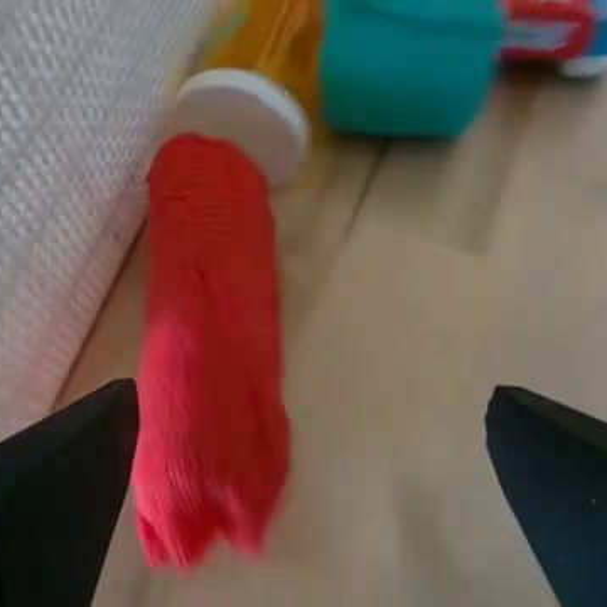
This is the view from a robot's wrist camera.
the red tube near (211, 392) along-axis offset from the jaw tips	2.2 centimetres.
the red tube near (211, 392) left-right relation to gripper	Left.
